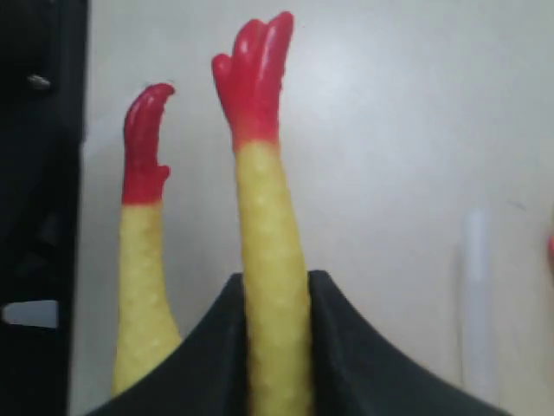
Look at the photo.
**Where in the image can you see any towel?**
I can't see the towel here.

